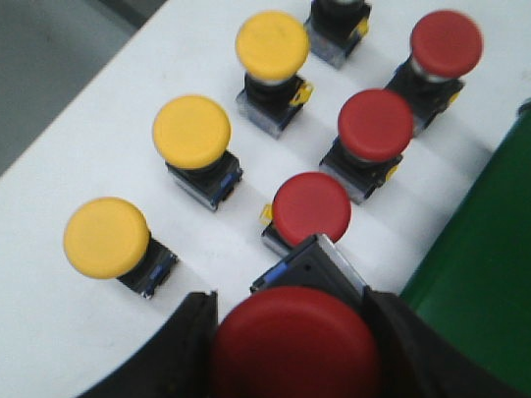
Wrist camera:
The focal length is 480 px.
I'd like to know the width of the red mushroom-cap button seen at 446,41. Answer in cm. 3.8 centimetres
